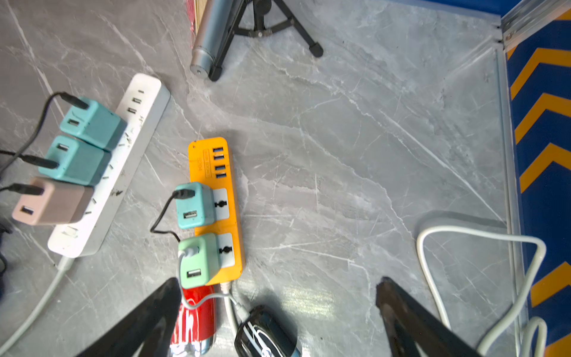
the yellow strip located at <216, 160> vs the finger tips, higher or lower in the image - higher
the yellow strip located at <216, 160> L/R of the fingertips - left
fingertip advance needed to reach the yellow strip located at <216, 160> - 166 mm
